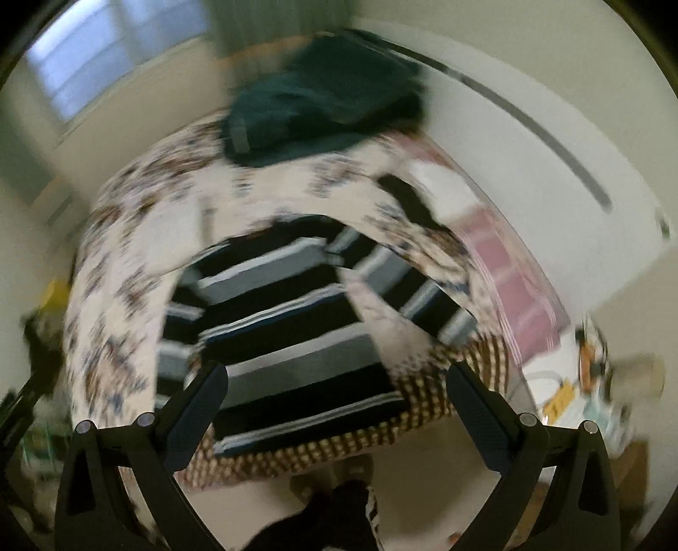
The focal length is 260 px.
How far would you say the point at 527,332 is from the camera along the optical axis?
1.606 feet

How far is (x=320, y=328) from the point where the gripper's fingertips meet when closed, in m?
0.428

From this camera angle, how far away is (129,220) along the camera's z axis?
2.602ft

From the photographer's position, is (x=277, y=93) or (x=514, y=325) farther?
(x=277, y=93)

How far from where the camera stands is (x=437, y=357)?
19.62 inches

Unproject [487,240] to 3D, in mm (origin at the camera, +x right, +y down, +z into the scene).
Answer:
(416, -121, 620)

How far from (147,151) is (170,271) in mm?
947

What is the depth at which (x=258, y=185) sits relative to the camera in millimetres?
793

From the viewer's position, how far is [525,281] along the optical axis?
21.50 inches

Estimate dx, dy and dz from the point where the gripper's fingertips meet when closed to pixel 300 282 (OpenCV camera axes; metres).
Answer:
(-0.084, -0.041, 0.480)

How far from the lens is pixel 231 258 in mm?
650

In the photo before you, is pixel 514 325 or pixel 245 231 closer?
pixel 514 325

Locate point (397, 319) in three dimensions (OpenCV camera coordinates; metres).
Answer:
(0.133, 0.076, 0.548)

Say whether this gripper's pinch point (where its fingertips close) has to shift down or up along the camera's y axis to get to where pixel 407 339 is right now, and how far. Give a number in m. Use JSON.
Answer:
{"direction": "down", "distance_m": 0.080}

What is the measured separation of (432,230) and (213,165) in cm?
82.5

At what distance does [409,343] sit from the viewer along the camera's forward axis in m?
0.522

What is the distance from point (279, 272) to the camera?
62.5cm

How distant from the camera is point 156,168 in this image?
0.919 metres

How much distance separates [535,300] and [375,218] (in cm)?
48.7

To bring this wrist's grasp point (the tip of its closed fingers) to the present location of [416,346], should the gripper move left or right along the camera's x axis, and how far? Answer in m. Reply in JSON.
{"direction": "right", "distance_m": 0.167}

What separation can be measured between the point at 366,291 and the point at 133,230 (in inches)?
35.30

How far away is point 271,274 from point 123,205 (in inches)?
35.19

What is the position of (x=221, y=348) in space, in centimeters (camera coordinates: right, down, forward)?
(-25.7, 14.5, 53.6)

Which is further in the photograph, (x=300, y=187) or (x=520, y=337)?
(x=300, y=187)

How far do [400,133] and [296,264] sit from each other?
2.247 ft
